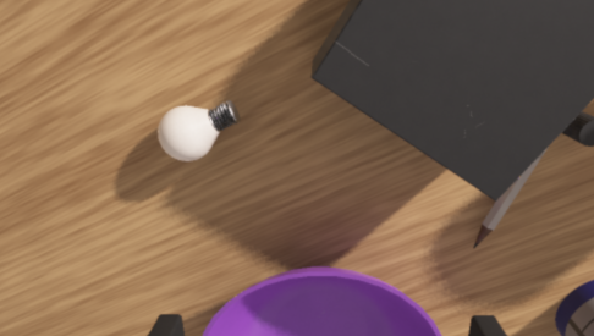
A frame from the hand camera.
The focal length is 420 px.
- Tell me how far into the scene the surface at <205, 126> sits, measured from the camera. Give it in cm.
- 24 cm
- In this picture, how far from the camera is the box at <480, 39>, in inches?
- 7 in
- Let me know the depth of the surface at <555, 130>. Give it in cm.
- 19 cm
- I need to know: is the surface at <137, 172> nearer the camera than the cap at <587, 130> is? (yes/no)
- no
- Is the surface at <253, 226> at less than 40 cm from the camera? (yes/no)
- yes
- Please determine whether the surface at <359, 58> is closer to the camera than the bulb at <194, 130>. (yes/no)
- yes
